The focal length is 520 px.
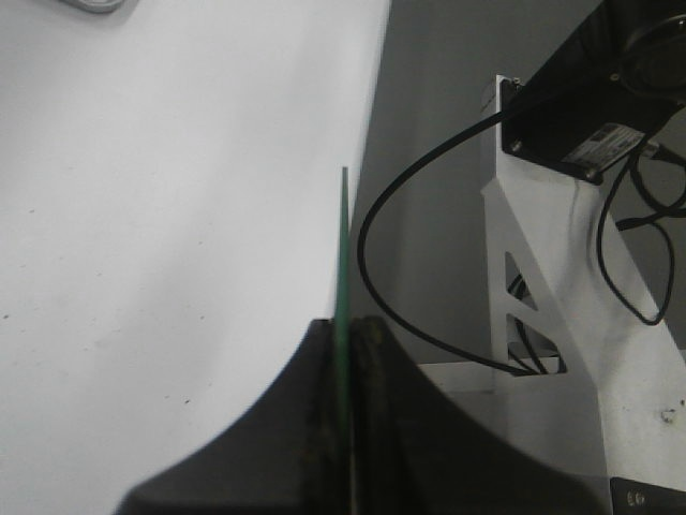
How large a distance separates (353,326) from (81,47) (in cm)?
29.1

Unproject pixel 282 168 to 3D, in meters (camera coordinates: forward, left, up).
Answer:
(0.334, 0.039, 0.041)

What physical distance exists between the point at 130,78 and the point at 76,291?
0.466ft

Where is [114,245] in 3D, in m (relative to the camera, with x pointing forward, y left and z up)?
(0.272, 0.118, -0.006)

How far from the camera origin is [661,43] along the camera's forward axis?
305 mm

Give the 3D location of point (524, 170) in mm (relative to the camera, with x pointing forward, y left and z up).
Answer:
(416, -143, 50)

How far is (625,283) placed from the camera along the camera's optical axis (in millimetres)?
438

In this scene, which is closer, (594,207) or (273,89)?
(273,89)

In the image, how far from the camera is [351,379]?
108 millimetres

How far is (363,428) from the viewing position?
3.58 inches

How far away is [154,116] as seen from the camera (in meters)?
0.32

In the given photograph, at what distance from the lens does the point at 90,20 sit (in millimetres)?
336

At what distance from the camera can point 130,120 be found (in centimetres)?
31.1

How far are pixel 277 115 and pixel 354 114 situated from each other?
2.32 inches

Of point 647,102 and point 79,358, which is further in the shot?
point 647,102

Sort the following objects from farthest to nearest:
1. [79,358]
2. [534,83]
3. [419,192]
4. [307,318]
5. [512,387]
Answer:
[419,192] → [512,387] → [534,83] → [307,318] → [79,358]

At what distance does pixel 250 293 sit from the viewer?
286 mm

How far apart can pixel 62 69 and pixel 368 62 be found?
0.21 metres

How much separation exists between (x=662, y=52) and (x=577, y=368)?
0.25 m

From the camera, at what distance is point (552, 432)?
1.488 feet

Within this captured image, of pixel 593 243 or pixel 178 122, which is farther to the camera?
pixel 593 243

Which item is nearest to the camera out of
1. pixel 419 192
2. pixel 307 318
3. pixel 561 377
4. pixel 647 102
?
pixel 307 318

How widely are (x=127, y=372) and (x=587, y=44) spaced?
1.141ft
